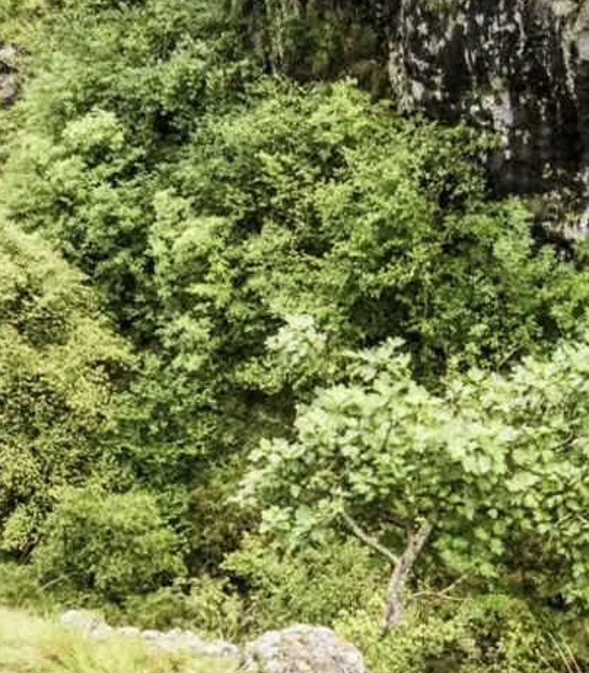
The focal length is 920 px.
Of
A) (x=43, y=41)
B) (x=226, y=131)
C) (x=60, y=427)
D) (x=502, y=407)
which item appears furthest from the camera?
(x=43, y=41)

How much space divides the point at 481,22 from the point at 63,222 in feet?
25.7

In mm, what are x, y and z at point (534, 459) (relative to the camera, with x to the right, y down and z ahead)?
(2319, 1227, 9077)

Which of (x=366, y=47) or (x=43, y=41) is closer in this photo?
(x=366, y=47)

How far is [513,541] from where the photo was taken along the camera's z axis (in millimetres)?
13230

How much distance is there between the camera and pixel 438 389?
48.9 ft

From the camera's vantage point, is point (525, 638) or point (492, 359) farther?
point (492, 359)

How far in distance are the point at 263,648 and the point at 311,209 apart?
9508 mm

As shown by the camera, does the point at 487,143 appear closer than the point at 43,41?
Yes

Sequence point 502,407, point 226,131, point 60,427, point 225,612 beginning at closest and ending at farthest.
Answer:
point 502,407 → point 225,612 → point 60,427 → point 226,131

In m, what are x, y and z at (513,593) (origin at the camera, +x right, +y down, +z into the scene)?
(2.98, 3.50, 12.32)

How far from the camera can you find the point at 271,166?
1655 cm

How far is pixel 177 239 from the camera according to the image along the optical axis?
16283 mm

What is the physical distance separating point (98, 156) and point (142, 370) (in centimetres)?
506

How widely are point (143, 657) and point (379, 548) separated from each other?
276 centimetres

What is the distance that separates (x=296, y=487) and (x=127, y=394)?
672cm

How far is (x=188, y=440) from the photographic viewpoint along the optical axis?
15.1 metres

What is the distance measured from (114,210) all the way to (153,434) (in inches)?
177

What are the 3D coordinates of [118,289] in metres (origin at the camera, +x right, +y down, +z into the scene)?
(-3.27, -0.82, 17.22)

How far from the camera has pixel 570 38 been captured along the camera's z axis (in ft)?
49.6

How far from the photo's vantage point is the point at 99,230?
674 inches

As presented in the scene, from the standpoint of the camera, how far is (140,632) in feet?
32.4

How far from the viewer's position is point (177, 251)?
15.9 m
